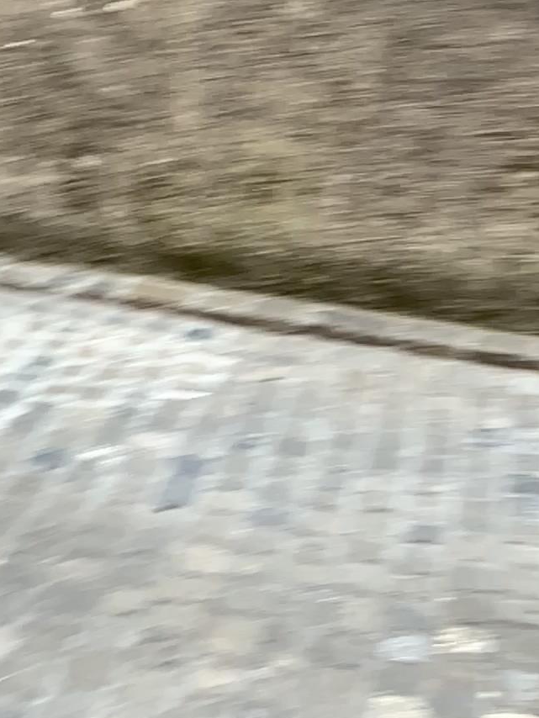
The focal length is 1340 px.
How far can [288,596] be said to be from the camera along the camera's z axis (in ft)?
7.90

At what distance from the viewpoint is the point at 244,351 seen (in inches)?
134

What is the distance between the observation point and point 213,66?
3572mm

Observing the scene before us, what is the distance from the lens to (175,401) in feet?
10.3

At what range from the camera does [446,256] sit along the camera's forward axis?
351 centimetres

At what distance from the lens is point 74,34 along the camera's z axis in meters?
3.68

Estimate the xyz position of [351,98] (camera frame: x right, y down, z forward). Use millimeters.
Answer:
(214, -678, 3474)

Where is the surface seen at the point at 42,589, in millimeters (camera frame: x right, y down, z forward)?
(-404, 410, 2402)

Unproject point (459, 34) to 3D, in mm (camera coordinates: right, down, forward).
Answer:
(474, -810, 3339)

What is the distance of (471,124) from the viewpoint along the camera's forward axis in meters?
3.39

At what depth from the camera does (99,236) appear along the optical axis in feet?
12.6

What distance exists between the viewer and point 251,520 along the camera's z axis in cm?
264
